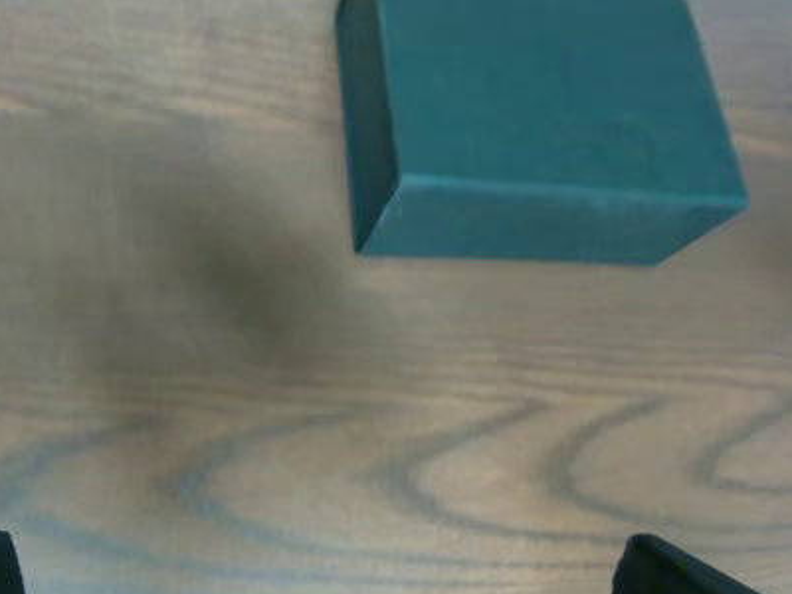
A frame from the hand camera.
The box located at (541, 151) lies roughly 28.8 centimetres from the fingertips.
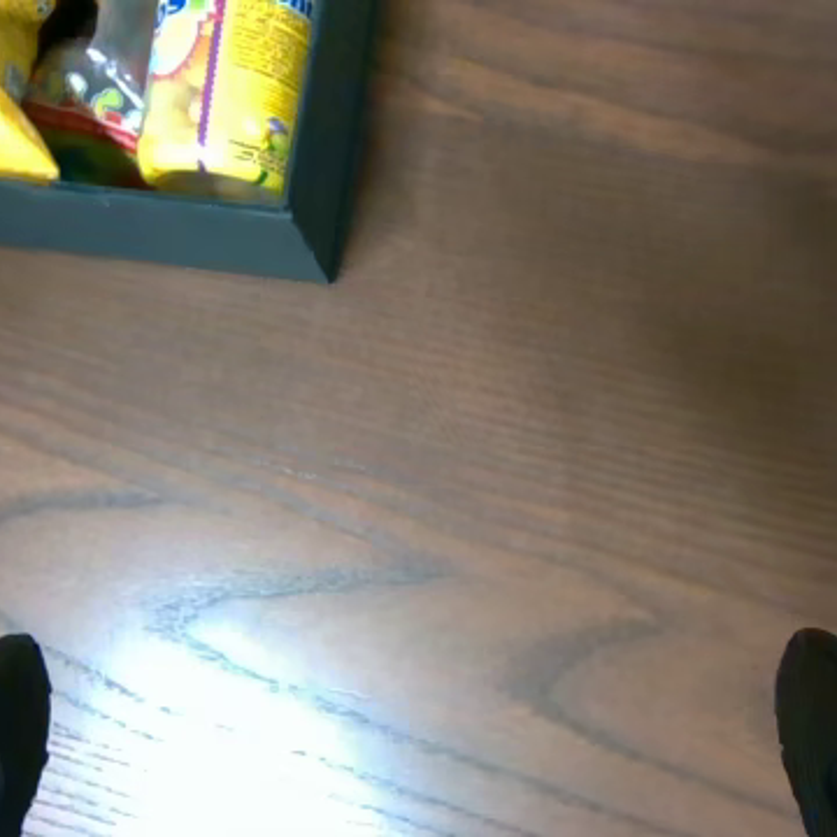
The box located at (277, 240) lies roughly 18.9 centimetres from the fingertips.
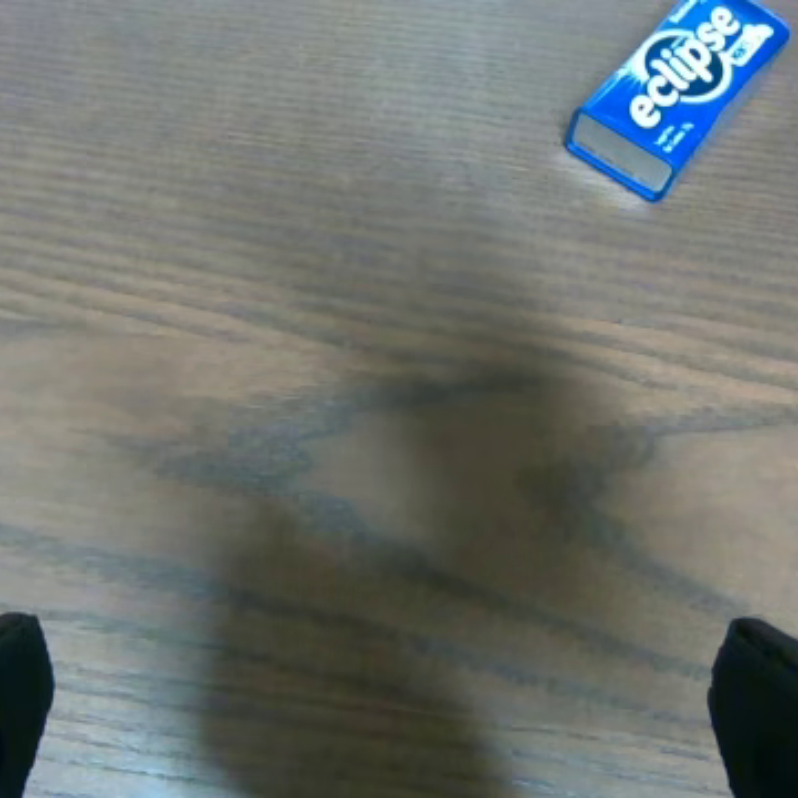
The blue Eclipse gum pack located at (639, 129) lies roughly 19.6 centimetres from the fingertips.
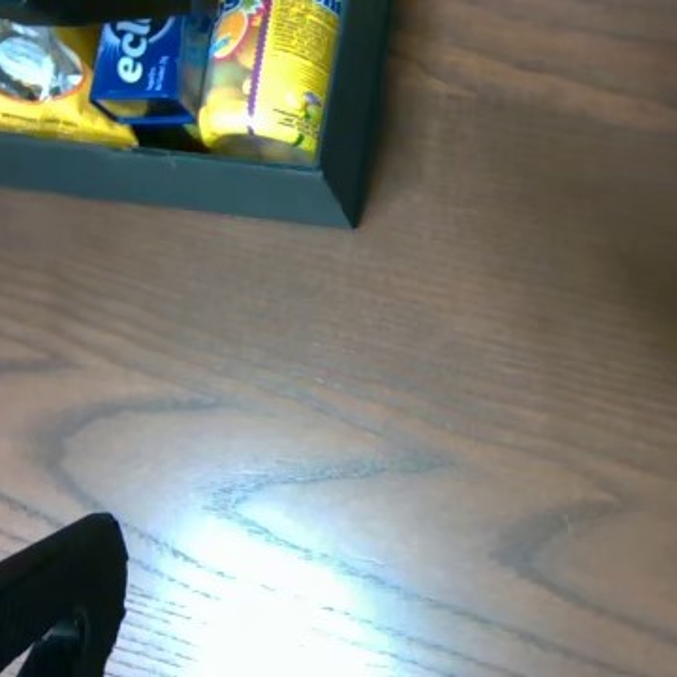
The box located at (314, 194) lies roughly 19.0 centimetres from the fingertips.
